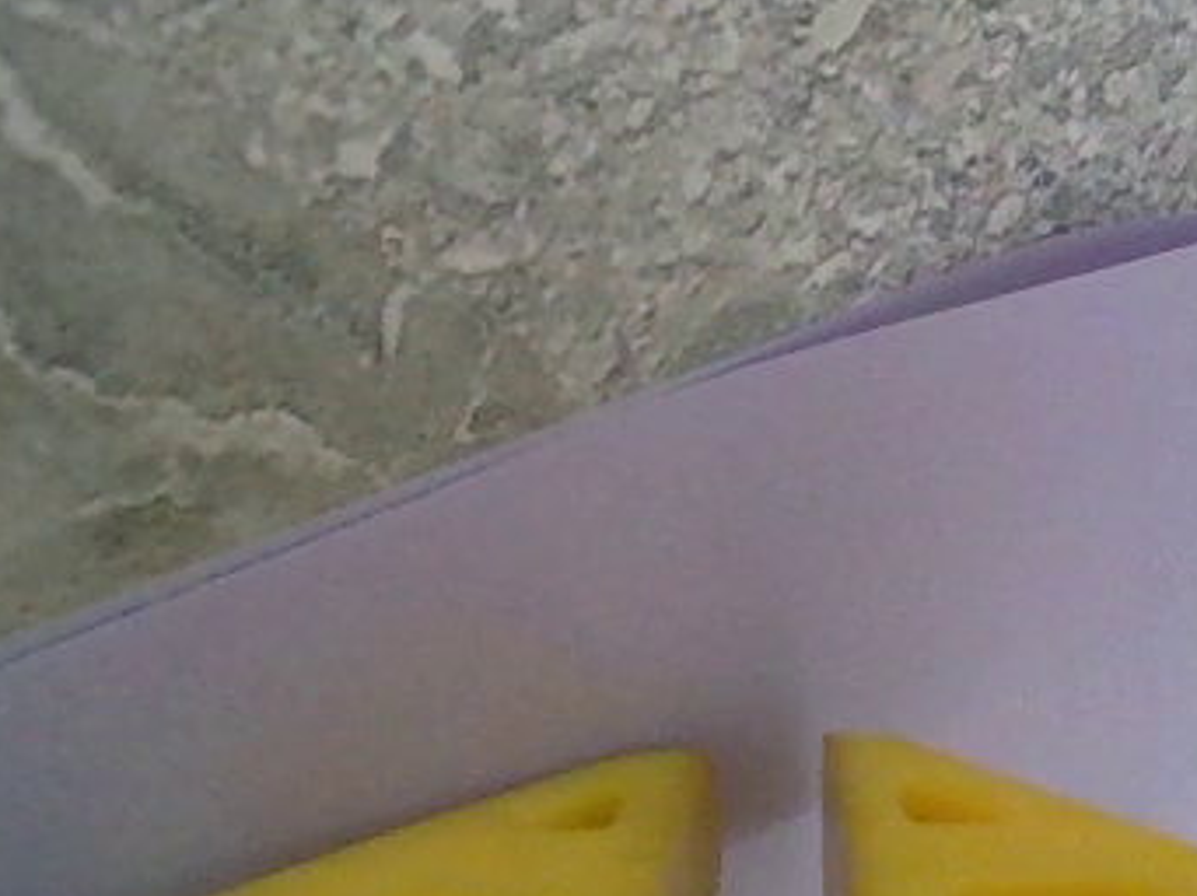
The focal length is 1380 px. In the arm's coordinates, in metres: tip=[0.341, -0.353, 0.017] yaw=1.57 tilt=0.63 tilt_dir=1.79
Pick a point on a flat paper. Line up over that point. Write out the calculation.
Flat paper: at (747, 505)
Spot straight below the gripper: (726, 793)
Gap right in the image ≈ 0.001 m
Gap up in the image ≈ 0.023 m
Image right, in the arm's axes = (cos(yaw), sin(yaw)) = (cos(1.57), sin(1.57)) = (0.001, 1.000)
Image up, in the arm's axes = (-sin(yaw), cos(yaw)) = (-1.000, 0.001)
Move = gap right · image right + gap up · image up = 0.001 · (0.001, 1.000) + 0.023 · (-1.000, 0.001) = (-0.023, 0.001) m
Goal = tip + move = (0.341, -0.353) + (-0.023, 0.001) = (0.318, -0.352) m
Length of the move = √((-0.023)² + 0.001²) = 0.023 m
Lined up already (within 0.02 m)? 0.023 ≥ 0.02, so no
